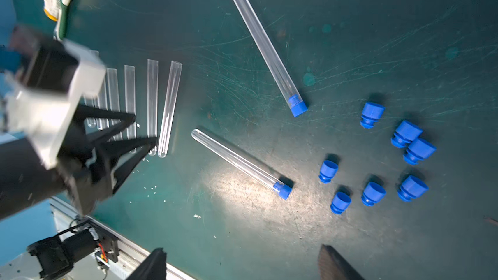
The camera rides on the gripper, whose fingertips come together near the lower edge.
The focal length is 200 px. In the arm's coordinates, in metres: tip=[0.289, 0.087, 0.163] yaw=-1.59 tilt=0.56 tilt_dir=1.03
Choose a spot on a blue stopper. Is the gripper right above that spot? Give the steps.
Blue stopper: pixel (408, 130)
Going straight down, the gripper lands at: (303, 172)
Gap right in the image: about 0.085 m
Gap up in the image: about 0.051 m
Image right, in the arm's axes = (cos(yaw), sin(yaw)) = (cos(-1.59), sin(-1.59)) = (-0.019, -1.000)
Image up, in the arm's axes = (-sin(yaw), cos(yaw)) = (1.000, -0.019)
Move = gap right * image right + gap up * image up = 0.085 * (-0.019, -1.000) + 0.051 * (1.000, -0.019) = (0.049, -0.086) m
New position = tip + move = (0.289, 0.087) + (0.049, -0.086) = (0.338, 0.001) m
Length of the move = sqrt(0.049^2 + (-0.086)^2) = 0.099 m
Lined up (within 0.02 m)? 0.099 >= 0.02, so no
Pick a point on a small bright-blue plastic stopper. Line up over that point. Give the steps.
Small bright-blue plastic stopper: pixel (328, 170)
Going straight down, the gripper lands at: (303, 172)
Gap right in the image: about 0.027 m
Gap up in the image: about 0.010 m
Image right, in the arm's axes = (cos(yaw), sin(yaw)) = (cos(-1.59), sin(-1.59)) = (-0.019, -1.000)
Image up, in the arm's axes = (-sin(yaw), cos(yaw)) = (1.000, -0.019)
Move = gap right * image right + gap up * image up = 0.027 * (-0.019, -1.000) + 0.010 * (1.000, -0.019) = (0.009, -0.027) m
New position = tip + move = (0.289, 0.087) + (0.009, -0.027) = (0.298, 0.060) m
Length of the move = sqrt(0.009^2 + (-0.027)^2) = 0.028 m
Already lined up (within 0.02 m)? 0.028 >= 0.02, so no
